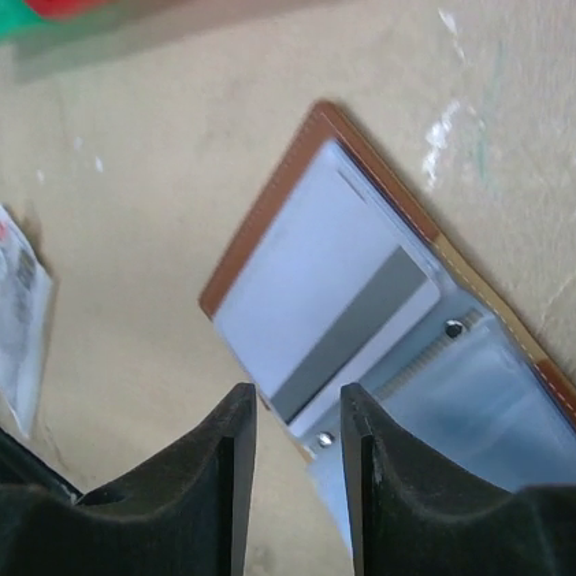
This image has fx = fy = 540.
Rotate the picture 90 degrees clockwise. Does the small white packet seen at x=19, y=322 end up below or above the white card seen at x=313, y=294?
Above
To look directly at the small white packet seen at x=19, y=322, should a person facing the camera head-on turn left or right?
Right
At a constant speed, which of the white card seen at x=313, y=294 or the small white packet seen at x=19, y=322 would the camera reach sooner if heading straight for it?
The white card
